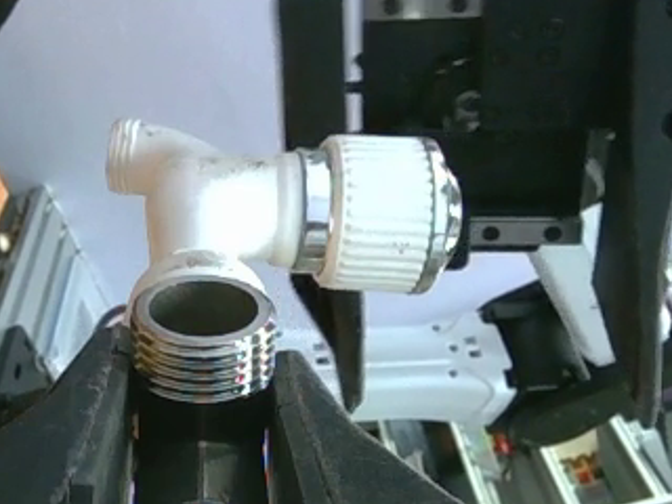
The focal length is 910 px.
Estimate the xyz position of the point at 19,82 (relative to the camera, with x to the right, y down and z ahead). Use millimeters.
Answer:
(-271, -145, 747)

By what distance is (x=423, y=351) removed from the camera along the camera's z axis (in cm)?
58.4

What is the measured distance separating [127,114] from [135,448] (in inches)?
27.03

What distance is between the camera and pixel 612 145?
276mm

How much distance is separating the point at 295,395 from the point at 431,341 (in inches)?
19.16

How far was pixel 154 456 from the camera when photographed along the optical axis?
0.397 ft

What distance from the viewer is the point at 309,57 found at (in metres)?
0.266

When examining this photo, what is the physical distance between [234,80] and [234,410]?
0.676m

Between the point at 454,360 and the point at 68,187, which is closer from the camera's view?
the point at 454,360

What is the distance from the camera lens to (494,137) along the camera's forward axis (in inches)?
11.87

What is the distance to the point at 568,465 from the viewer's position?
469.4cm

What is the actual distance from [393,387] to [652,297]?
1.049ft

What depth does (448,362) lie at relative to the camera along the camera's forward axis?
22.90 inches

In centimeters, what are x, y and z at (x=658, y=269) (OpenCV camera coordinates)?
(8.5, 0.5, 25.6)

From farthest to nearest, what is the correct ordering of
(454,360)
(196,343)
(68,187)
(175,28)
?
(68,187)
(175,28)
(454,360)
(196,343)

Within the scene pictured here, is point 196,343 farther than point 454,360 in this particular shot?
No

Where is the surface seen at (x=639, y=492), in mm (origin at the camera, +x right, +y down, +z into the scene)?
(1391, 1121, 4453)

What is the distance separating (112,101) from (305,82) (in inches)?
21.19

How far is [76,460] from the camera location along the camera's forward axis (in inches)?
3.53

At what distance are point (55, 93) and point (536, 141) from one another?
55.6cm

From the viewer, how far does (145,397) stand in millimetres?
123

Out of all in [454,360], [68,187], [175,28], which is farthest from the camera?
[68,187]

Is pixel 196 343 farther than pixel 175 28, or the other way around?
pixel 175 28
